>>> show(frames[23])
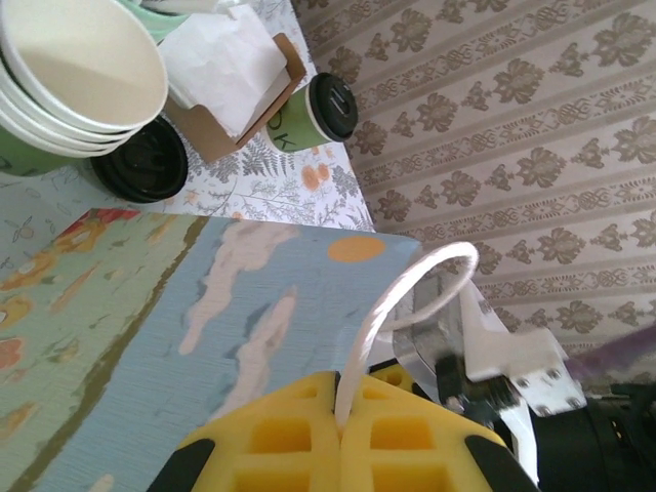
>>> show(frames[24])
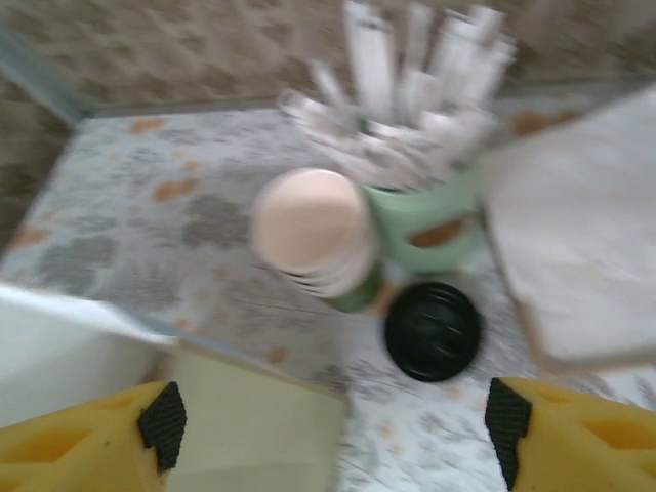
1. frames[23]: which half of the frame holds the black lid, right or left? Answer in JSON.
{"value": "left"}
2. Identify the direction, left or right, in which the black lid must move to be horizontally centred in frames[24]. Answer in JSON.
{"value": "left"}
